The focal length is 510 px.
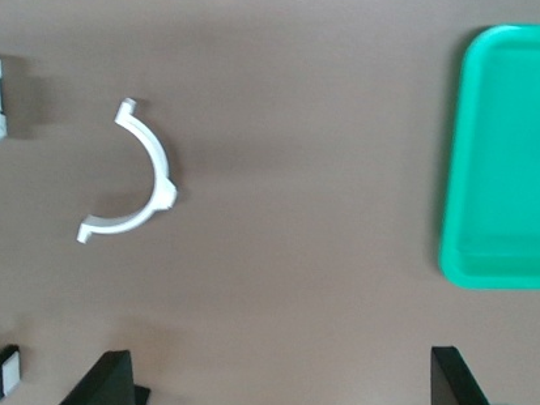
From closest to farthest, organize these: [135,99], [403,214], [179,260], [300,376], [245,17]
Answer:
1. [245,17]
2. [135,99]
3. [403,214]
4. [179,260]
5. [300,376]

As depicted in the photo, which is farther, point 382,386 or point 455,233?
point 382,386

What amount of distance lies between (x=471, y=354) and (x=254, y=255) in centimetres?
27.8

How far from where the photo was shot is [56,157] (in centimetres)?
50.6

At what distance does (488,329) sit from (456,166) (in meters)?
0.21

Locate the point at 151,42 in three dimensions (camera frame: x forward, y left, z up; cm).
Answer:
(45.8, 10.7, 14.5)

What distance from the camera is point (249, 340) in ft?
1.90

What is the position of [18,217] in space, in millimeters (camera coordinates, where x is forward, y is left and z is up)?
(534, 252, -14)

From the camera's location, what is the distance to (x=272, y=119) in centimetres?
47.9

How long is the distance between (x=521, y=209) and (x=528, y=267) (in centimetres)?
6.1

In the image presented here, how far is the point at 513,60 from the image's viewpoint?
0.44 m

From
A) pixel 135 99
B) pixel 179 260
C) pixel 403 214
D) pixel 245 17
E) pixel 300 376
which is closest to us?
pixel 245 17

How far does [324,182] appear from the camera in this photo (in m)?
0.50

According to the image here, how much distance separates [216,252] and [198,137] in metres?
0.12

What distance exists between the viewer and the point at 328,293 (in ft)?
1.81

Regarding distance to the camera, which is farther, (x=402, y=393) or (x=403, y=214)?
(x=402, y=393)

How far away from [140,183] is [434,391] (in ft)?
1.36

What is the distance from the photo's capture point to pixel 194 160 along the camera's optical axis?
500mm

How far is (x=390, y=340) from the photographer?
0.57 meters

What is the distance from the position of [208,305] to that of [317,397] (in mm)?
176

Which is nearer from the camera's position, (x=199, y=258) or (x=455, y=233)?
(x=455, y=233)

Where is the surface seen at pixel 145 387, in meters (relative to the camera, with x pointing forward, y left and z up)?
(0.611, 0.142, -0.213)

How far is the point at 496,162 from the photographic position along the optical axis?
0.48 m
